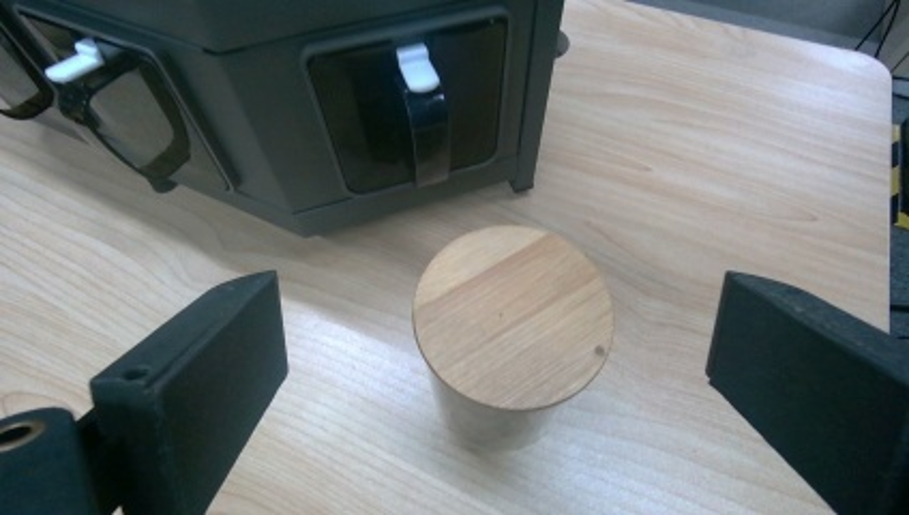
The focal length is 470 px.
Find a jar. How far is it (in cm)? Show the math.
Position in the image: (513, 316)
Opposite edges: (426, 363), (609, 300)
Apparent span = √((609 - 426)² + (363 - 300)²) = 194 px
Actual span ≈ 5.9 cm
Depth = focal length · actual span / apparent span = 470 · 5.9 / 194 = 14.3 cm
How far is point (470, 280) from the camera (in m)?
0.149
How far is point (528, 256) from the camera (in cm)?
15.2
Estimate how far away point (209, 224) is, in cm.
28.6
